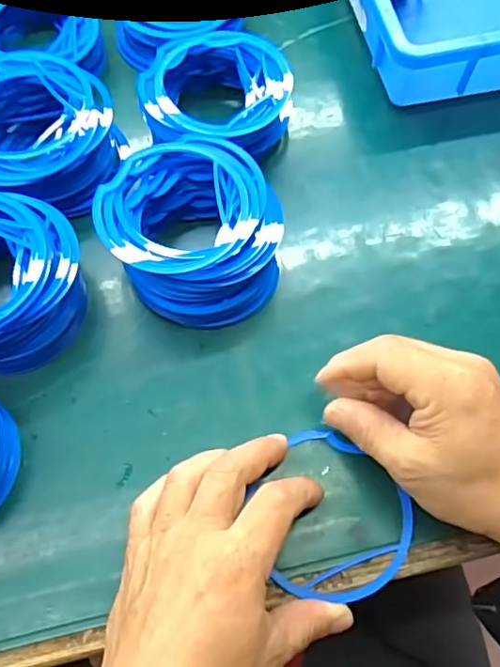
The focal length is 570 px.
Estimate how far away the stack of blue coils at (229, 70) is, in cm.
42.2
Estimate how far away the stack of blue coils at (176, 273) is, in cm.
37.4
